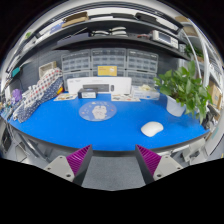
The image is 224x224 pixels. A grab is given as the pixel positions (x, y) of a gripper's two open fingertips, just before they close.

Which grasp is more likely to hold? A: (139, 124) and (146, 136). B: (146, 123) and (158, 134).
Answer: B

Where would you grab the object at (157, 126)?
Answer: [[144, 123], [158, 134]]

